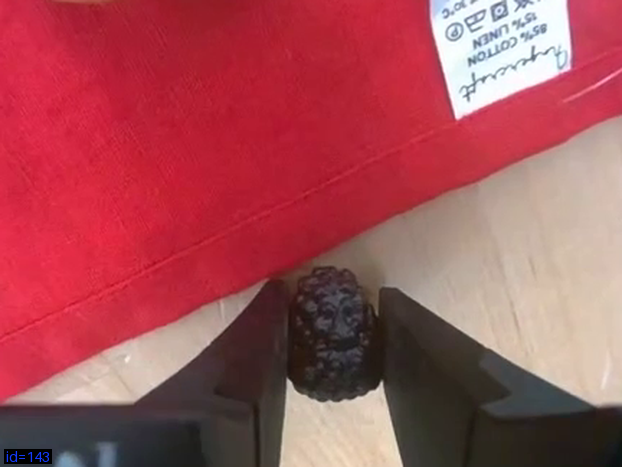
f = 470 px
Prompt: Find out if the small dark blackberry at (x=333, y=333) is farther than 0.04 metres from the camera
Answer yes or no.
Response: yes

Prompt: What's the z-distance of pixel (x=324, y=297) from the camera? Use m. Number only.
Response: 0.097

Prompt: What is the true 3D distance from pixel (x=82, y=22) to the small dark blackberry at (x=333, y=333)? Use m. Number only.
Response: 0.073

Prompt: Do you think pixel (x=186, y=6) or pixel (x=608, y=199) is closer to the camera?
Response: pixel (x=186, y=6)

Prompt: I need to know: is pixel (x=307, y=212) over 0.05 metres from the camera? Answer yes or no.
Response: yes

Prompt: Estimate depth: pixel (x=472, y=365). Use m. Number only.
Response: 0.069

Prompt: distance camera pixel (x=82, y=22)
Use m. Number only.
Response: 0.079

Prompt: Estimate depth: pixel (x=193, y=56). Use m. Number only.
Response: 0.084

